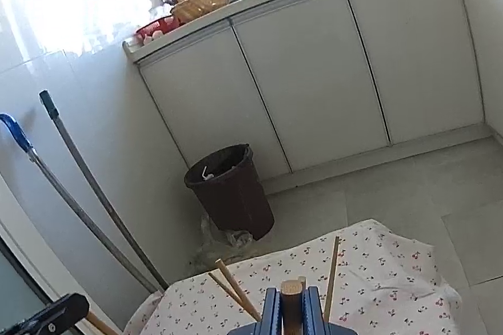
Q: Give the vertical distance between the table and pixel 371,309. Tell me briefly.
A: It's 0.0 centimetres up.
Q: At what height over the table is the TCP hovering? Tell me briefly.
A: The drop is 34.4 centimetres.
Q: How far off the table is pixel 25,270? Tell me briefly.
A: It's 26.5 centimetres up.
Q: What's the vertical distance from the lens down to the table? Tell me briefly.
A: The camera is at 44.2 centimetres.
